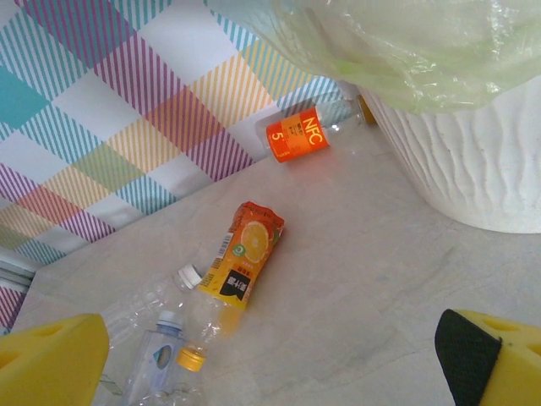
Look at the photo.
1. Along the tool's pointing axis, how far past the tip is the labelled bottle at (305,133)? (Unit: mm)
roughly 377 mm
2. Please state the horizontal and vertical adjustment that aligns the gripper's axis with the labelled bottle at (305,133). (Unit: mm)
49 mm to the right; 40 mm down
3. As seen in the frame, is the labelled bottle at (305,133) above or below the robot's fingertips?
above
